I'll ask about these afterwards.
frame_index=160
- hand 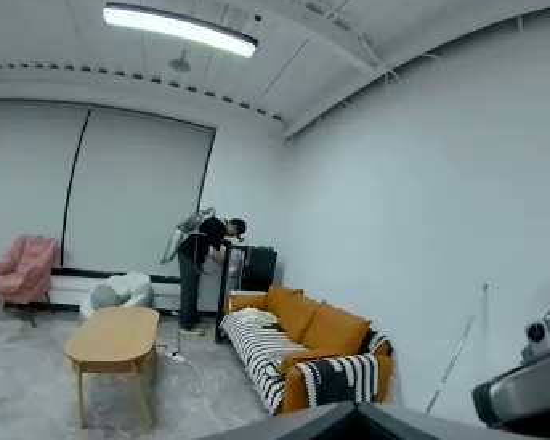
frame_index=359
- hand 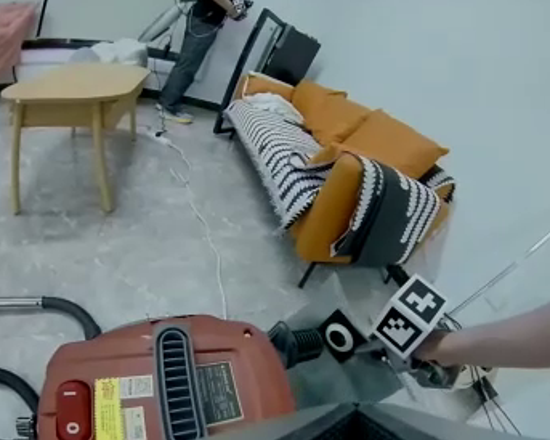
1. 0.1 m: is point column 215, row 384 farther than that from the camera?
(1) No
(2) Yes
(2)
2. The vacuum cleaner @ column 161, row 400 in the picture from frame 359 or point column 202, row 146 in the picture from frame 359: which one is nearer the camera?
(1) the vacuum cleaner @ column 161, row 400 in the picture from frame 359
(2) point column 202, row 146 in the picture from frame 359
(1)
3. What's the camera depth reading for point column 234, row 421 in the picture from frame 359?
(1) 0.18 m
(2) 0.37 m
(1)
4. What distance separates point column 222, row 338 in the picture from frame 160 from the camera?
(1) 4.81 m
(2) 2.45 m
(2)
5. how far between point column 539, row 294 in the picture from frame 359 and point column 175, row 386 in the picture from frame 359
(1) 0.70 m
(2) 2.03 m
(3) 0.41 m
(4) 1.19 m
(4)
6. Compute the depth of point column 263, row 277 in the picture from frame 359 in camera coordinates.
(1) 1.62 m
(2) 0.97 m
(2)
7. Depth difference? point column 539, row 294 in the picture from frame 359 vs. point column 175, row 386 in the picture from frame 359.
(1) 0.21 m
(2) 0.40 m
(2)
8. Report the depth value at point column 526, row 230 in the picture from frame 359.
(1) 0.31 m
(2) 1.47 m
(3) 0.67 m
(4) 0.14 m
(3)
